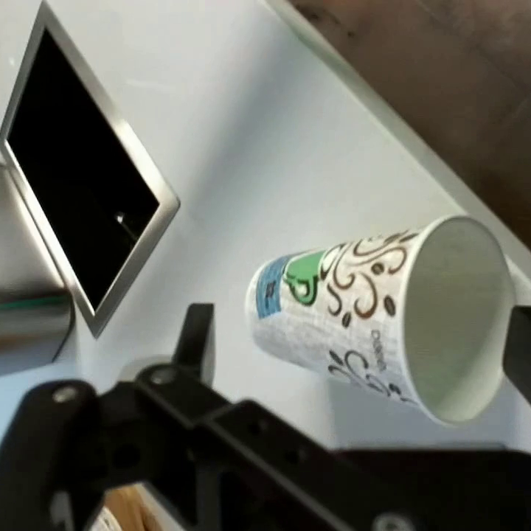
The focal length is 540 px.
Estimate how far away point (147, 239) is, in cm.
44.8
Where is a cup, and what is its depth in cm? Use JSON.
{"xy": [381, 310], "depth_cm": 20.7}
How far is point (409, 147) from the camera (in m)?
0.286
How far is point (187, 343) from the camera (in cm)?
13.2
